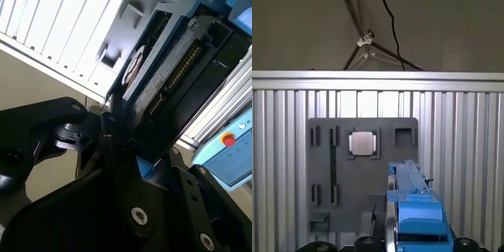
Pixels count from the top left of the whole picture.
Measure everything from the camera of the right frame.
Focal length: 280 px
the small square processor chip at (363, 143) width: 0.05 m.
